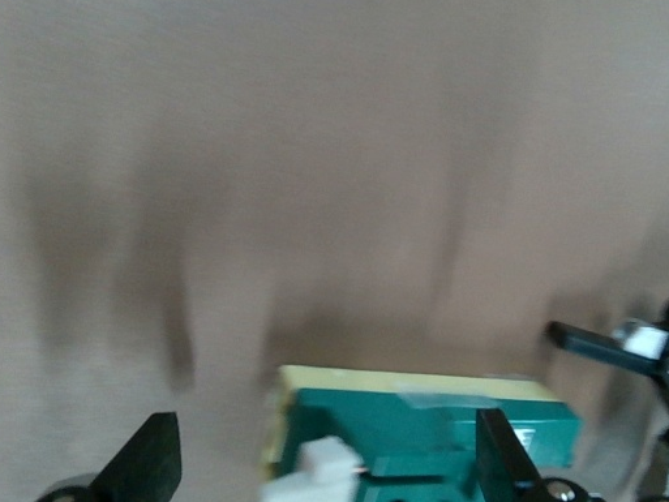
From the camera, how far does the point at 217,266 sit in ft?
0.529

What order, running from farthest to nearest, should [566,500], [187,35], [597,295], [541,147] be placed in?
[597,295] > [541,147] > [187,35] > [566,500]

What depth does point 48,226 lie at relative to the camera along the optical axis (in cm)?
14.3

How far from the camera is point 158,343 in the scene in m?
0.163

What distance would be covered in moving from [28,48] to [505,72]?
145 millimetres

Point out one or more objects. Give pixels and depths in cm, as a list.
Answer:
- lever (313,494): 14.0 cm

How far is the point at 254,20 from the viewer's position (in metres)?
0.143

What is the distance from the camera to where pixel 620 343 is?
20.2 centimetres

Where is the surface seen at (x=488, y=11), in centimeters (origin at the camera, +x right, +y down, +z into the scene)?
(5.2, -8.1, 16.4)

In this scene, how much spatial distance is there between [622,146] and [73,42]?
0.199 meters

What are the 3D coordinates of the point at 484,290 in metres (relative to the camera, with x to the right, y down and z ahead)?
(0.060, 0.016, 0.198)

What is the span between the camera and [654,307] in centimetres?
23.5

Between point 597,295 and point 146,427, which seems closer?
point 146,427

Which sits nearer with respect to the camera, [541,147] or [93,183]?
[93,183]

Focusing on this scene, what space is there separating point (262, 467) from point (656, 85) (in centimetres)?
21.5

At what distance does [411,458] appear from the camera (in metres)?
0.151

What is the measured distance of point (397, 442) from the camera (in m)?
0.154

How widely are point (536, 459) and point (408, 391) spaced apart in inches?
2.37
